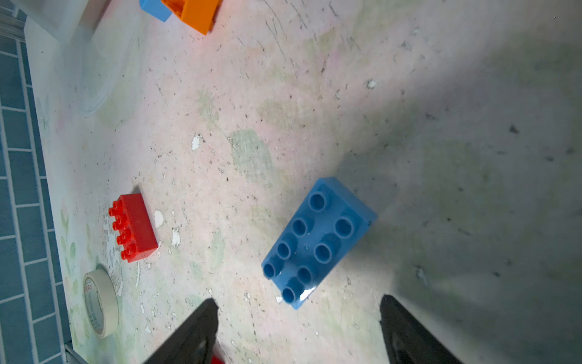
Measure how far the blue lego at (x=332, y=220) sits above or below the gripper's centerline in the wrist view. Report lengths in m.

up 0.032

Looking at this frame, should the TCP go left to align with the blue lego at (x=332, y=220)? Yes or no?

no

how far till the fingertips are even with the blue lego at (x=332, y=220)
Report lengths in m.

0.017

